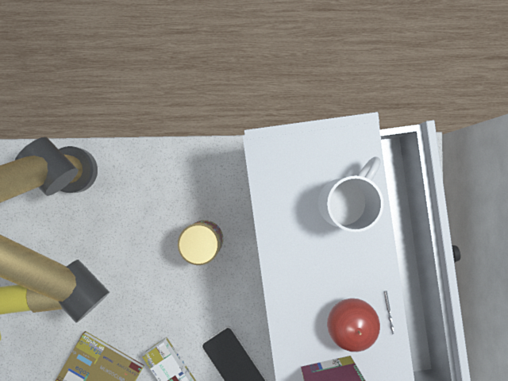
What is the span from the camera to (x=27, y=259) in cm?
68.4

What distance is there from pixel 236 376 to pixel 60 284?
40.0 cm

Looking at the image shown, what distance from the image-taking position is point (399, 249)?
2.626ft

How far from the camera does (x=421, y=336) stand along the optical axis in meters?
0.799

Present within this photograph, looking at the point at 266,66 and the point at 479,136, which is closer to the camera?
the point at 479,136

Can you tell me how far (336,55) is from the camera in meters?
1.877

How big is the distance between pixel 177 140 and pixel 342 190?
0.399 metres

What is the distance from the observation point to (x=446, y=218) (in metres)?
0.693

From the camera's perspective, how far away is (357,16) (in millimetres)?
1878

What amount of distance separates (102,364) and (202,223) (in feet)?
1.167

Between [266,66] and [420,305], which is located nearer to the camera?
[420,305]

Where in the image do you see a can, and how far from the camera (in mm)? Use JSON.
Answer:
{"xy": [200, 242], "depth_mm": 833}

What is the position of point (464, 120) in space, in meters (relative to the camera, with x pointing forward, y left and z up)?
(1.875, -0.827, 0.276)

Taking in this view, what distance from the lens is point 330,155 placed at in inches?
26.71

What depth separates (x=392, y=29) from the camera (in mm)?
1878

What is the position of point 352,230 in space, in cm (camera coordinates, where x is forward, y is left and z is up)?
(59.0, -12.1, -4.9)

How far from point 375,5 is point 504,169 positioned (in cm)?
127.5
